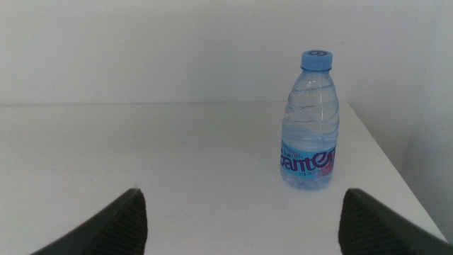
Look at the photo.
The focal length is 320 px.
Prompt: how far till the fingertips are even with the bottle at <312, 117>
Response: 0.243 m

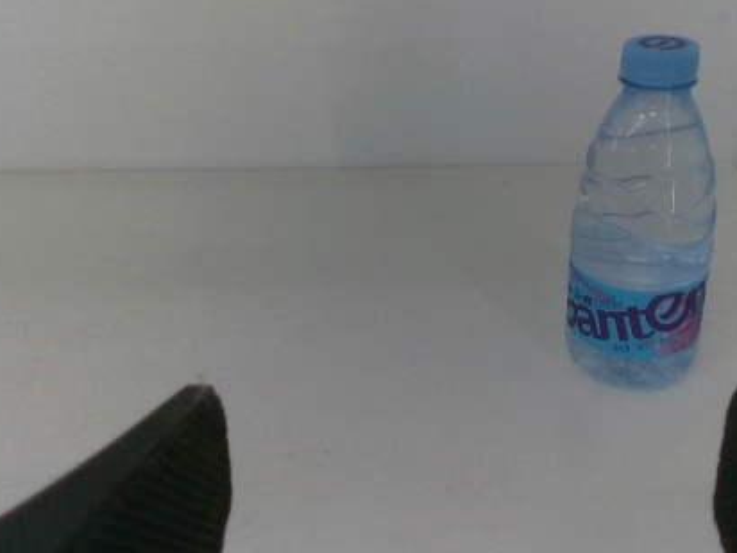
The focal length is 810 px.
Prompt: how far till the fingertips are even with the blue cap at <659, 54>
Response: 0.242 m

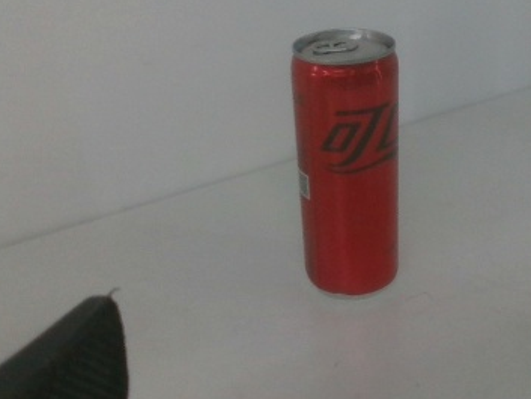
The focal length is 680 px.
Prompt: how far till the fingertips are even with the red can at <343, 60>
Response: 0.219 m

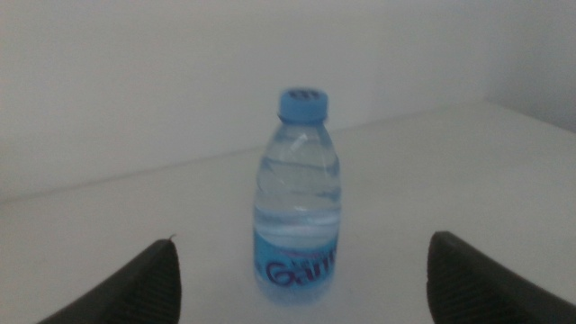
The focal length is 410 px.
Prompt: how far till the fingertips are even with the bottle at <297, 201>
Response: 0.134 m

